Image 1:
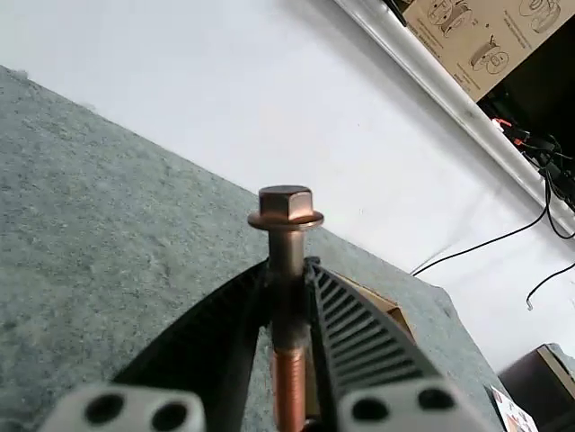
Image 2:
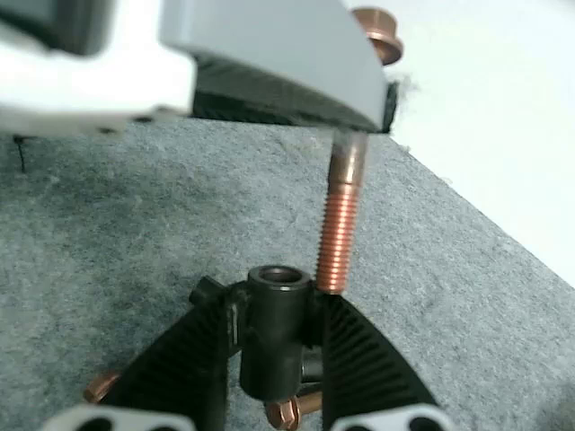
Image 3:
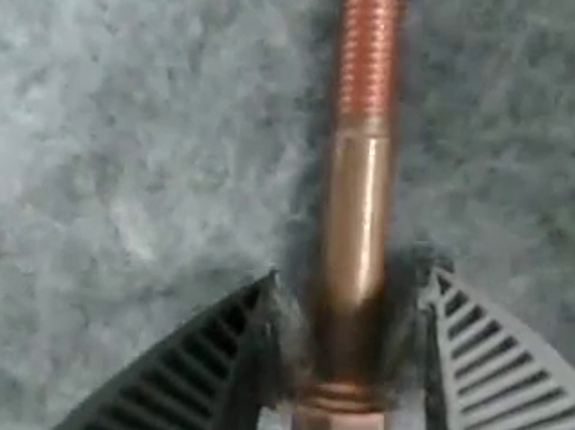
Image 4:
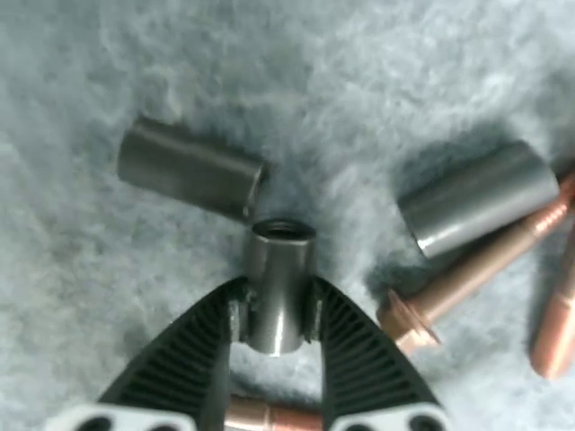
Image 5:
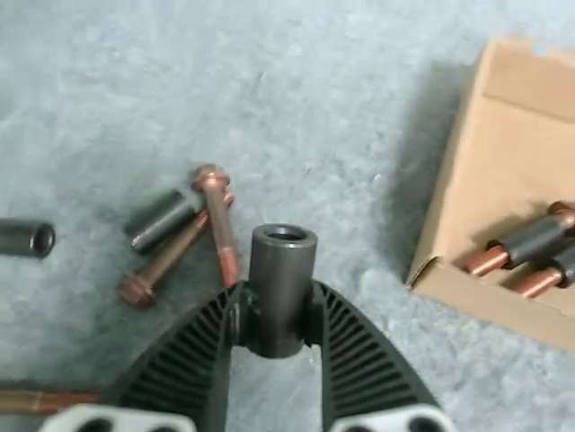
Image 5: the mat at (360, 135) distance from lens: 10 inches
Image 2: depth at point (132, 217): 10 inches
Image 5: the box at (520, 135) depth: 10 inches
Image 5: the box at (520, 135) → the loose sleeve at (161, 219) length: 9 inches
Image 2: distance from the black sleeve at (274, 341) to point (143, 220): 7 inches
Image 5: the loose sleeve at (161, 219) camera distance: 8 inches
